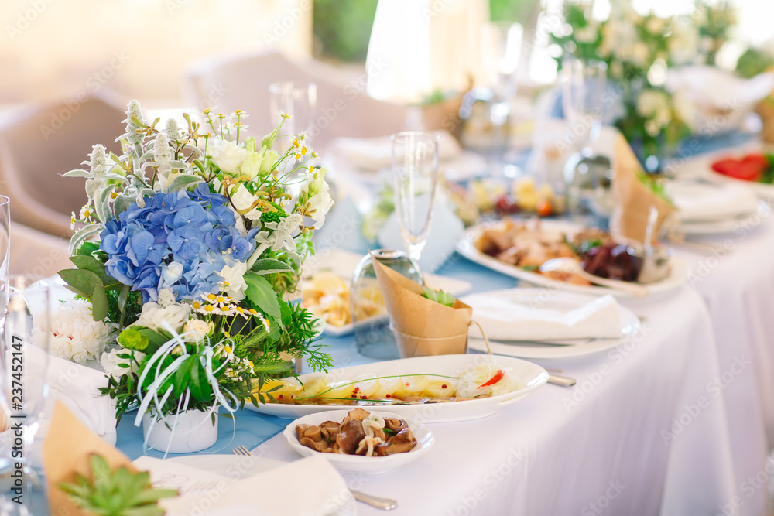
Estimate depth: the white plate located at x=426, y=366. Answer in meters. A rough figure will do.
1.2
So which is further, the serving platter with meat located at x=562, y=243 or the plated appetizer located at x=391, y=387?
serving platter with meat
From this vantage point, how far off is the fork located at x=355, y=493? Answer in meters. A rough figure will do.
1.0
From this vantage point, how far off is the spot at pixel x=648, y=23? Answer in meters. A rough figure will do.
2.2
Find the distance between the spot at pixel x=748, y=303 and the camera. Answer in meters. A rough figure will do.
1.7
what depth is the spot at pixel x=572, y=411 at
Answer in meters. A rough figure will do.
1.2
